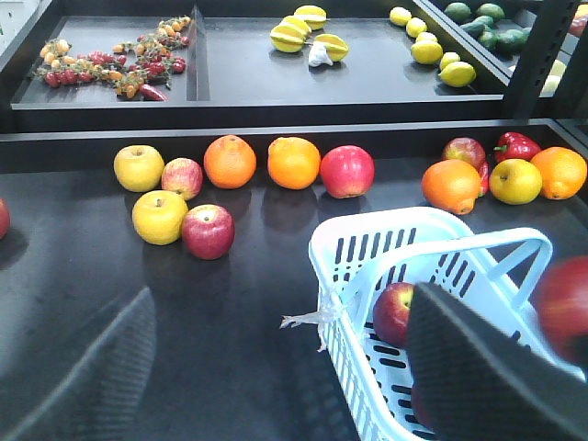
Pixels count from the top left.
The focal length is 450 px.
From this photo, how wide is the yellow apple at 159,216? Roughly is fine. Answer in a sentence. The real-world width of the yellow apple at 159,216 is close to 3 in.
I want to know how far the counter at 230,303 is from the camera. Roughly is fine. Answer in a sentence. In this image, the depth of the counter at 230,303 is roughly 24 in.
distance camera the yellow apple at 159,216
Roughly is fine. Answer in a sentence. The camera is separated from the yellow apple at 159,216 by 26 in.
